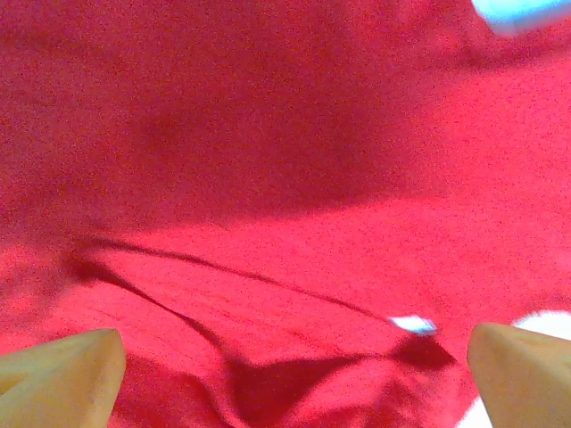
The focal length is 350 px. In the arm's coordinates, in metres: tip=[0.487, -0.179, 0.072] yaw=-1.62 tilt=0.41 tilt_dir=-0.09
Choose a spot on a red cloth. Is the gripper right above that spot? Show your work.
Red cloth: at (268, 178)
Going straight down, the gripper lands at: (292, 290)
Offset right in the image ≈ -0.008 m
Offset up in the image ≈ 0.047 m
Image right, in the arm's axes = (cos(yaw), sin(yaw)) = (cos(-1.62), sin(-1.62)) = (-0.049, -0.999)
Image up, in the arm's axes = (-sin(yaw), cos(yaw)) = (0.999, -0.049)
Move = offset right × image right + offset up × image up = -0.008 × (-0.049, -0.999) + 0.047 × (0.999, -0.049) = (0.047, 0.006) m
New position = tip + move = (0.487, -0.179) + (0.047, 0.006) = (0.534, -0.173) m
Length of the move = √(0.047² + 0.006²) = 0.047 m
Lined up (within 0.02 m)? 0.047 ≥ 0.02, so no
